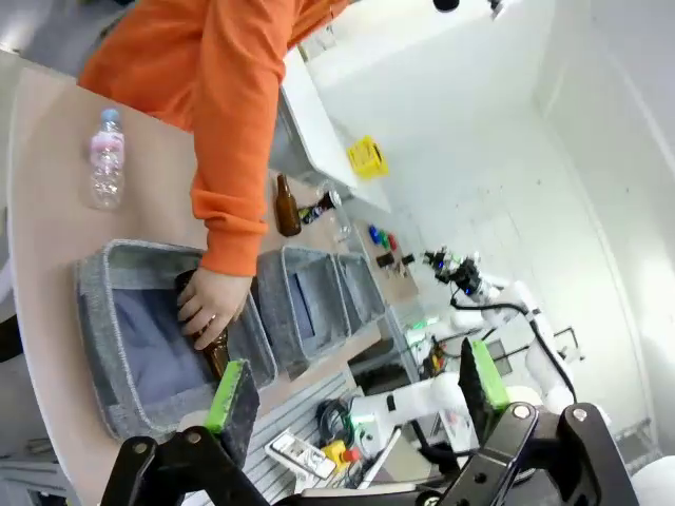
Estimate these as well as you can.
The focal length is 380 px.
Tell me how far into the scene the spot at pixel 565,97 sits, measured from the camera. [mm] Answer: 2724 millimeters
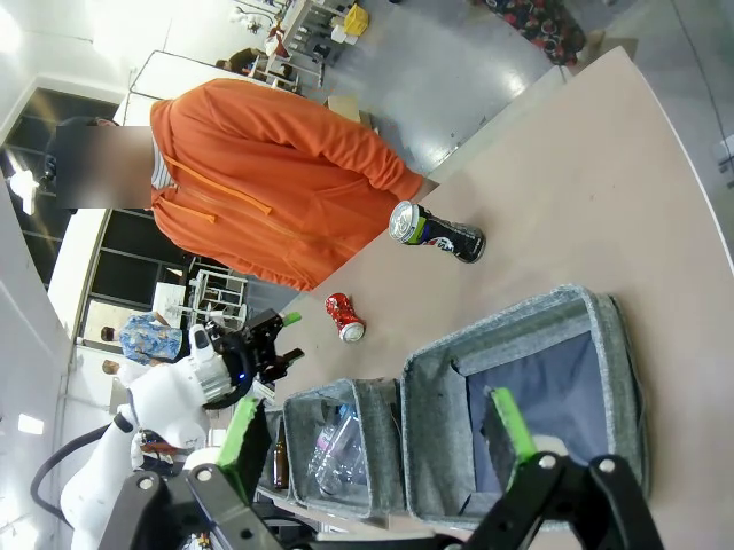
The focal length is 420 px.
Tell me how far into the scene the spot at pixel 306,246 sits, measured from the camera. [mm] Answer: 996 millimeters
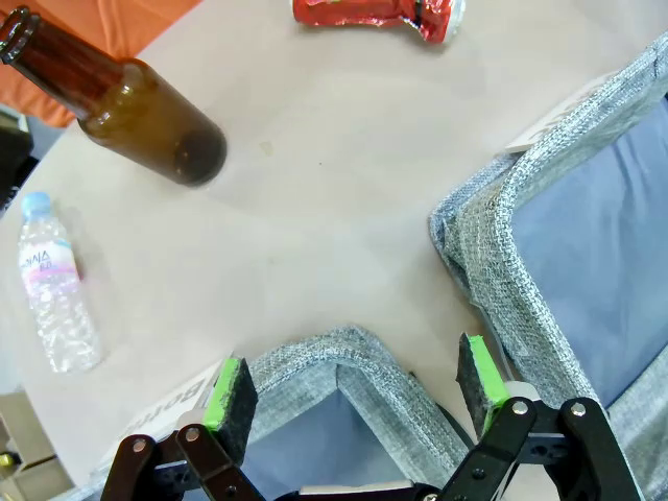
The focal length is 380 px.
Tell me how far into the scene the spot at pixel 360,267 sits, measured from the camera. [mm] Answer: 250 millimeters
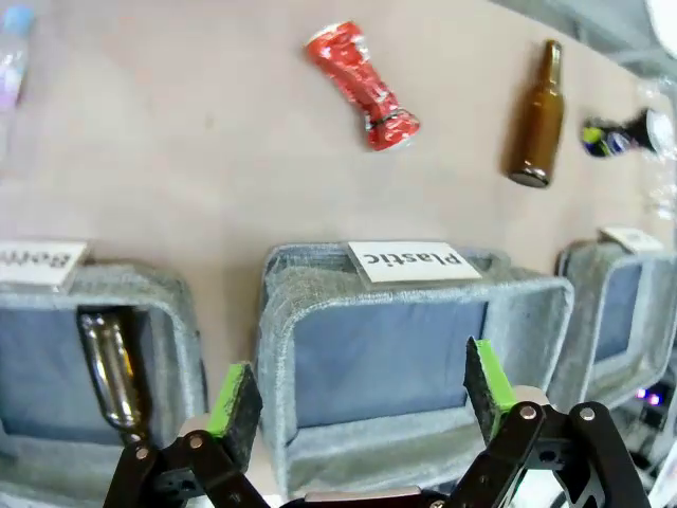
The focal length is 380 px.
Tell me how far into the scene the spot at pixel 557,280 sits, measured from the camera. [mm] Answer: 313 millimeters
